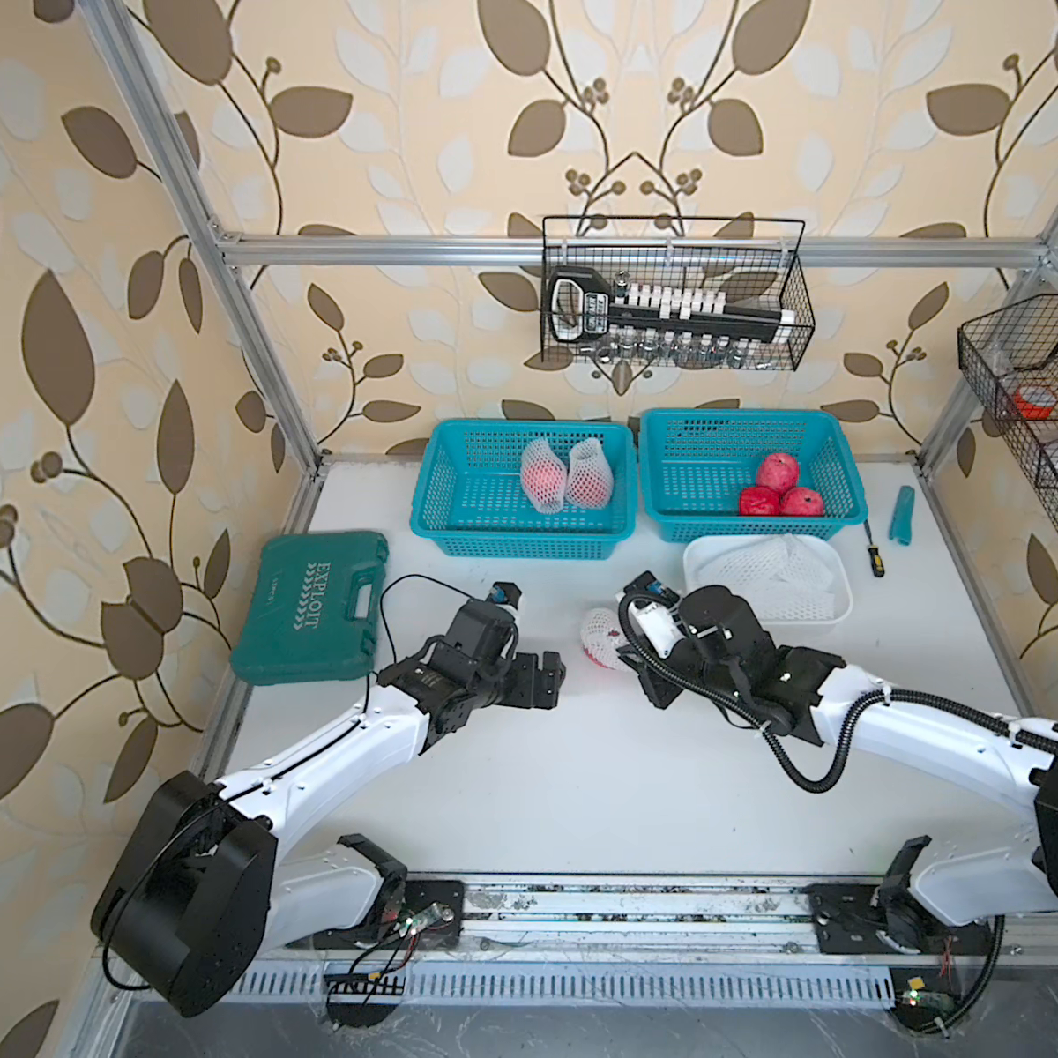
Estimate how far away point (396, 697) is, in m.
0.595
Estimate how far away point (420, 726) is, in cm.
57.7
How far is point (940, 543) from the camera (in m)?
1.109
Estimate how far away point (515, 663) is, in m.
0.776
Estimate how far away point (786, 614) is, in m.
0.965
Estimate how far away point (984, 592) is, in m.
1.098
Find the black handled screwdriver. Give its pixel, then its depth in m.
(878, 566), 1.062 m
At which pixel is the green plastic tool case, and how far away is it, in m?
(314, 611), 0.965 m
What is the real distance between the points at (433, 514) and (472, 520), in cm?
8.6
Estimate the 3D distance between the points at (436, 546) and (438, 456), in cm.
17.5
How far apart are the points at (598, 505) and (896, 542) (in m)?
0.509
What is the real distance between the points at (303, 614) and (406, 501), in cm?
22.9
